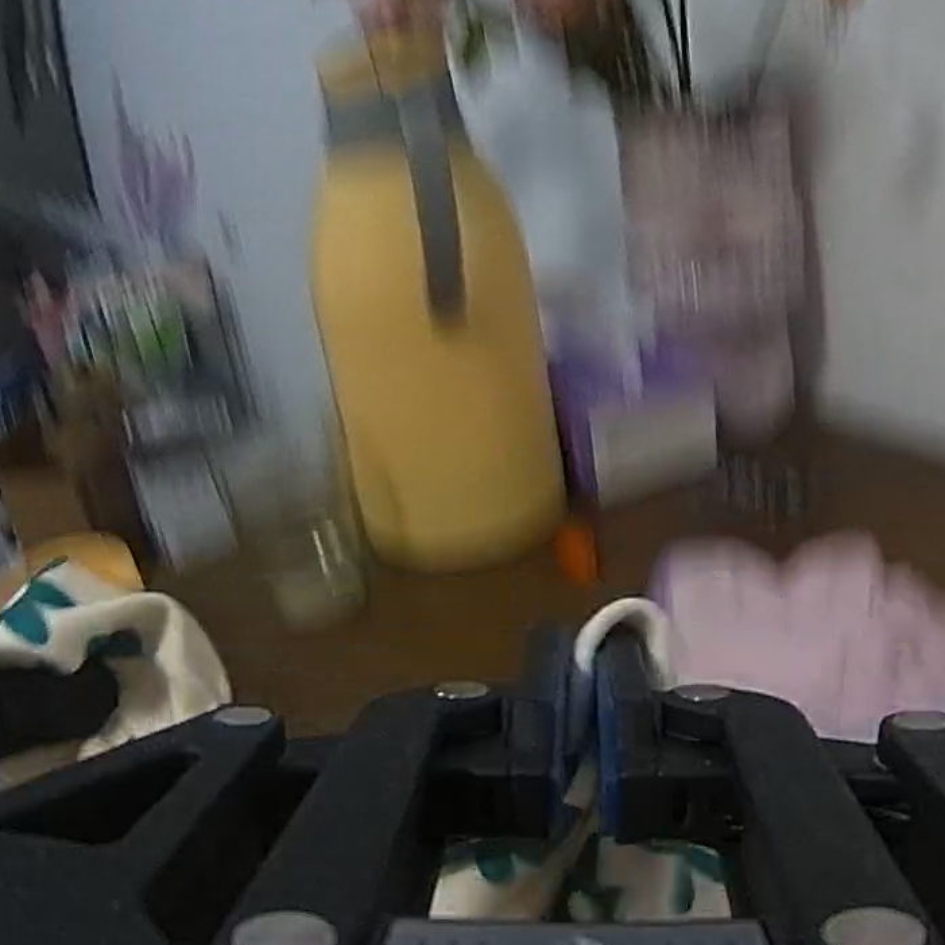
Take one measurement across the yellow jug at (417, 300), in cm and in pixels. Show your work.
True size ~ 13.3 cm
Opposite edges: (317, 321), (530, 278)
Size in pixels = sqrt((530 - 317)**2 + (321 - 278)**2) = 217 px
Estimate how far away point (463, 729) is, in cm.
9.6
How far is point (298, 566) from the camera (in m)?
0.585
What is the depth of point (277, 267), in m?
1.678
